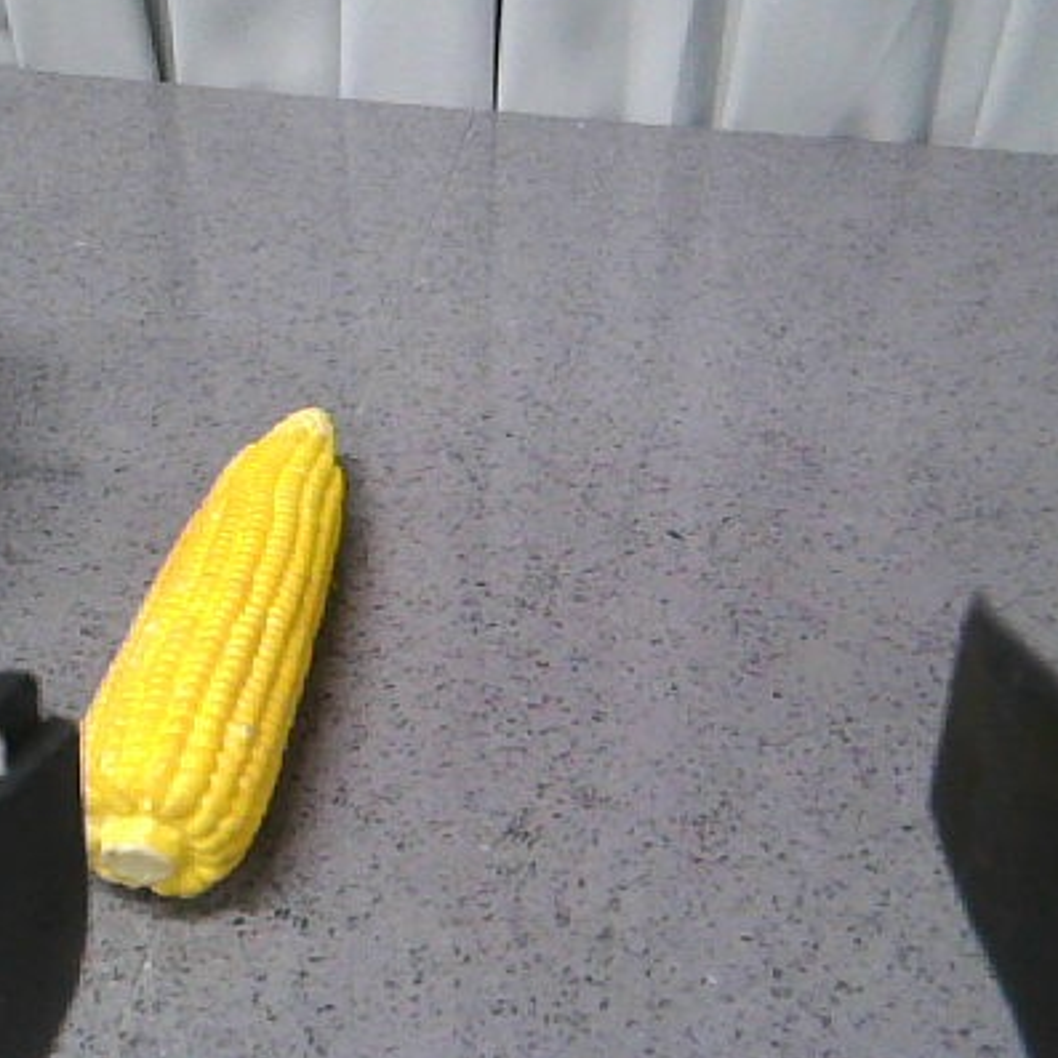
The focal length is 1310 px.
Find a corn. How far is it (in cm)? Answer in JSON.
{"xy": [185, 726], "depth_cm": 31.8}
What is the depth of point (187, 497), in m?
0.464
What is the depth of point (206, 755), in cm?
31.5
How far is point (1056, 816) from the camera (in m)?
0.094
